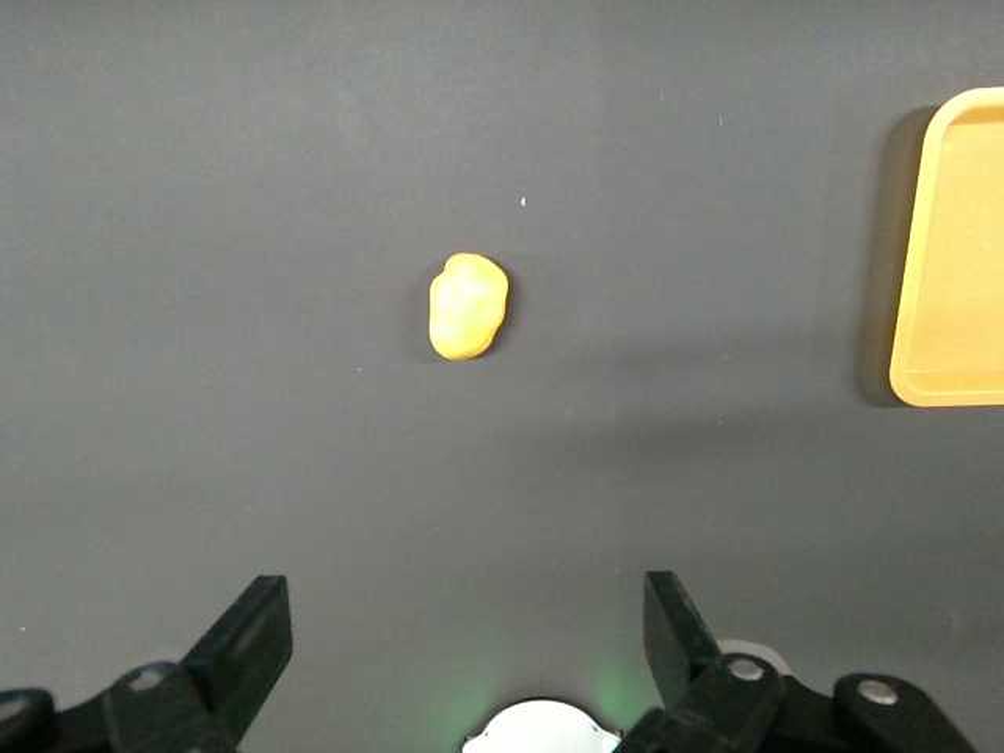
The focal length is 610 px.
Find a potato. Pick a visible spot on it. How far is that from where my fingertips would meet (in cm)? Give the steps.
Where the fingertips would meet: pixel (468, 613), depth ≈ 16.4 cm
Potato: pixel (468, 306), depth ≈ 49.9 cm
Ahead = object depth - fingertip depth = 49.9 - 16.4 = 33.5 cm
Right of the fingertips ≈ -2.1 cm
Down from the fingertips ≈ -12.5 cm
Straight-line distance = √(ahead² + right² + down²) = √(33.5² + (-2.1)² + (-12.5)²) = 35.8 cm
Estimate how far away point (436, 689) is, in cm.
65.9
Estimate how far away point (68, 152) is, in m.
0.520
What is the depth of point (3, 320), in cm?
56.3
